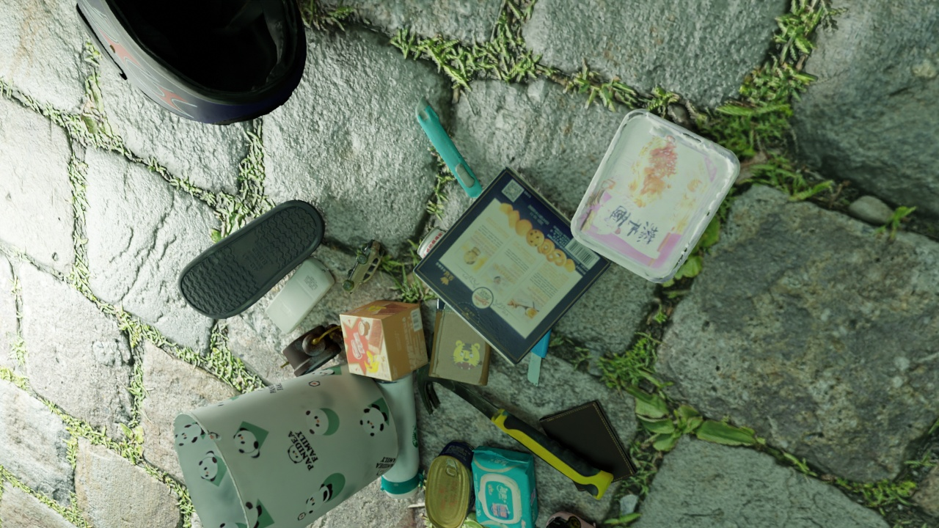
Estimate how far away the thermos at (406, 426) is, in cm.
106.1
